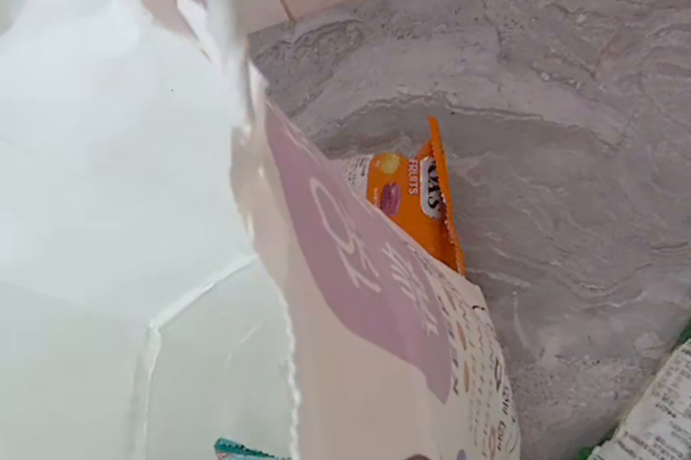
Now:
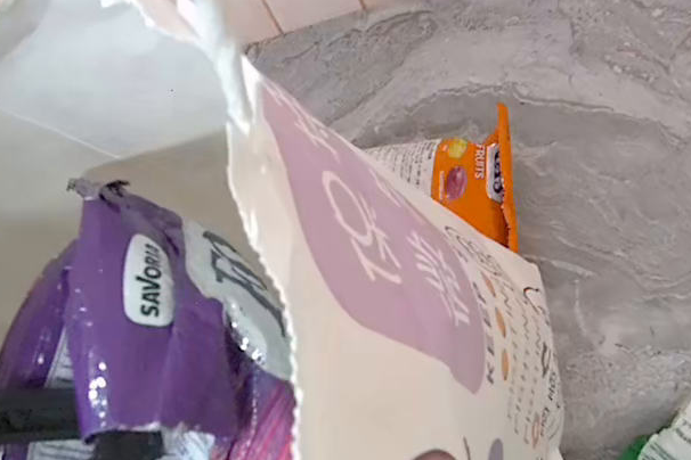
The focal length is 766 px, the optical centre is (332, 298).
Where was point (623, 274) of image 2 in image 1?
[559, 284]
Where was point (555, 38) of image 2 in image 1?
[483, 46]
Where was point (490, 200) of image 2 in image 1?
[426, 216]
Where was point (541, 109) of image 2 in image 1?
[471, 119]
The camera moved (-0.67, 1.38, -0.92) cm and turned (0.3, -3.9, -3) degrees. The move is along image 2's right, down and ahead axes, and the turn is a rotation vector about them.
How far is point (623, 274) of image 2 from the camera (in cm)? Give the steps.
Same point in image 1: (559, 284)
Lens distortion: small
Corrected for the turn = (559, 284) rotated by (-0.3, 3.9, 3) degrees = (617, 301)
Shift in y = 301 - 274 = 27 px
Pixels from centre = 301 - 298 = 3 px
Depth = (focal length × move down - pixels from centre × move ahead) / shift = (766 × 1.38 - 3 × (-0.92)) / 27 = (1057.08 - (-2.76)) / 27 = 1059.84 / 27 = 39.3 cm
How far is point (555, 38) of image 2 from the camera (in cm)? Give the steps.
Same point in image 1: (483, 46)
Lens distortion: small, but non-square pixels can throw off triangulation
Estimated depth ≈ 48.0 cm
